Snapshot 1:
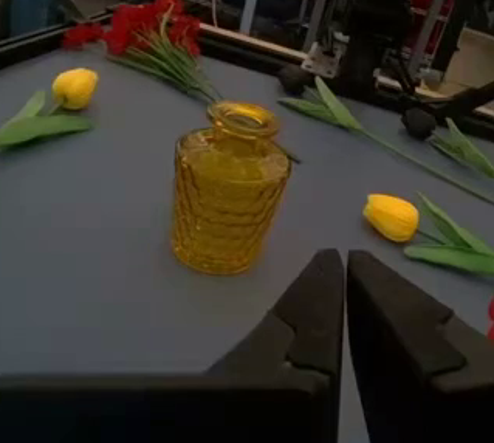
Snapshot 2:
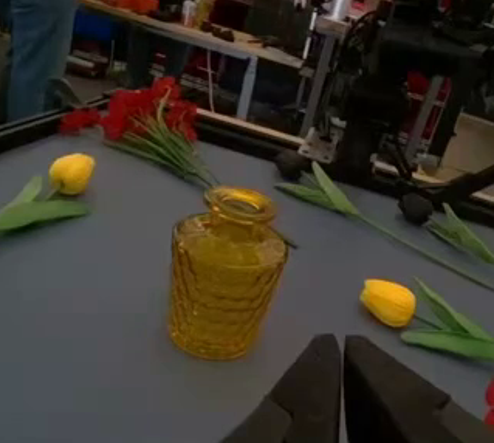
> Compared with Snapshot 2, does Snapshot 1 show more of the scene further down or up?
Down
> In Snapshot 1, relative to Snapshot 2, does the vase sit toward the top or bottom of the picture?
Top
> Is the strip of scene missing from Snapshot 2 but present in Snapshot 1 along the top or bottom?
Bottom
